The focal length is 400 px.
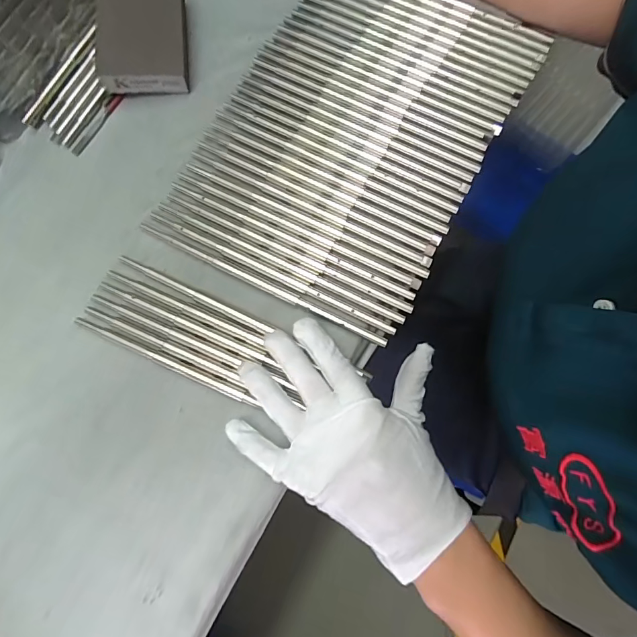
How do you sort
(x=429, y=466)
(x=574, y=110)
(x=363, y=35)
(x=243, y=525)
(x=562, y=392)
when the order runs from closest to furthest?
1. (x=562, y=392)
2. (x=429, y=466)
3. (x=243, y=525)
4. (x=363, y=35)
5. (x=574, y=110)

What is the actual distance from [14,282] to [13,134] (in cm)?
12.9

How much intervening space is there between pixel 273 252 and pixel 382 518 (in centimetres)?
19.4

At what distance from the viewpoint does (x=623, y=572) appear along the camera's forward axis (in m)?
0.20

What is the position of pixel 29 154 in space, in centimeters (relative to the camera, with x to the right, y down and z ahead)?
(-24.7, -14.1, 33.5)

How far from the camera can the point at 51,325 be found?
31.3 cm

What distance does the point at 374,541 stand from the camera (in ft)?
0.86

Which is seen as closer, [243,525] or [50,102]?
[243,525]

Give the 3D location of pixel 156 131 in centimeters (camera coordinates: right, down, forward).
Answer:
(-14.1, -16.2, 33.7)

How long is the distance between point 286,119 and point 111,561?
13.72 inches

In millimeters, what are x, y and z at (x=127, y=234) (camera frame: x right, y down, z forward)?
(-153, -69, 320)

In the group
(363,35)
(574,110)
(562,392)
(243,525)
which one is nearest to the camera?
(562,392)

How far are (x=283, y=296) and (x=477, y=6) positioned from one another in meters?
0.30

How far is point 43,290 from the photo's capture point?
12.51 inches

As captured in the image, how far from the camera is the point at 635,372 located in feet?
0.65

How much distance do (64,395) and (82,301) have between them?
71 mm

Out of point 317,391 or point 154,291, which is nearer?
point 317,391

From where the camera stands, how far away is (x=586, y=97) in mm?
645

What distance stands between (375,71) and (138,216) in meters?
0.23

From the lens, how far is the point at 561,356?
0.23 meters

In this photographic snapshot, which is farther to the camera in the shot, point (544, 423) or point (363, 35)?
point (363, 35)

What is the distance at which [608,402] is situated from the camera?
0.681 feet

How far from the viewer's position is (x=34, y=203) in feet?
1.08
